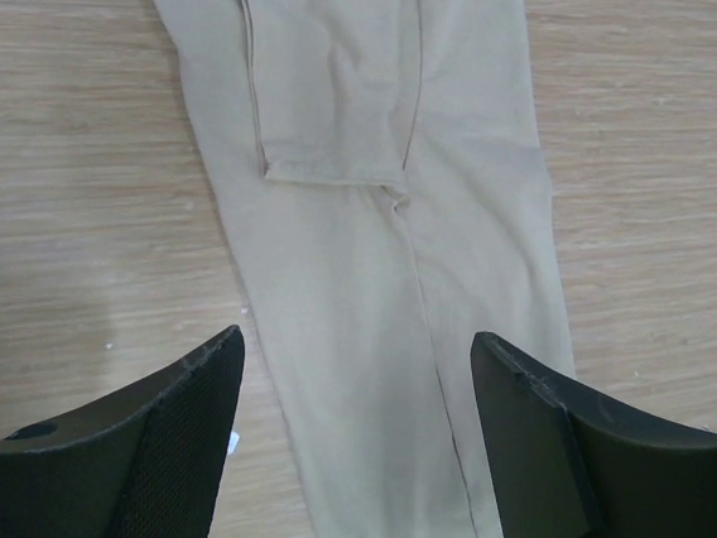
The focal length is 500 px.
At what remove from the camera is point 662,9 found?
1.106 feet

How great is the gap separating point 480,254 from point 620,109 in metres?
0.144

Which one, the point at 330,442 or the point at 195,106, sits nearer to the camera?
the point at 195,106

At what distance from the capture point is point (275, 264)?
310 millimetres

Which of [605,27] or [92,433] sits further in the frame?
[605,27]

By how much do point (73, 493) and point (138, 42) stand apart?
0.887ft

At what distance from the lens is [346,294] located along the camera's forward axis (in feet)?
1.061

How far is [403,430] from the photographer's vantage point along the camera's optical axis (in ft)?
1.164

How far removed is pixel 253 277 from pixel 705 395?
0.398 metres

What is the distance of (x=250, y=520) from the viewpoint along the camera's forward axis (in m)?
0.341

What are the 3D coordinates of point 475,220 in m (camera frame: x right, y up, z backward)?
(0.079, 0.033, -0.332)

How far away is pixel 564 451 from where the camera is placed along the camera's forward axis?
82 mm

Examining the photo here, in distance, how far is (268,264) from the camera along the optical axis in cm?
30.9

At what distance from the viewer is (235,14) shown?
27.8cm

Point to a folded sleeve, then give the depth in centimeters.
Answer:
(333, 86), 29.5 centimeters

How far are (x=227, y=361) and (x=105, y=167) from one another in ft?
0.653

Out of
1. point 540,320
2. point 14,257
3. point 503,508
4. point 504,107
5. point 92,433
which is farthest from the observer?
point 540,320

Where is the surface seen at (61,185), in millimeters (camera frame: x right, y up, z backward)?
(-163, 46, -275)
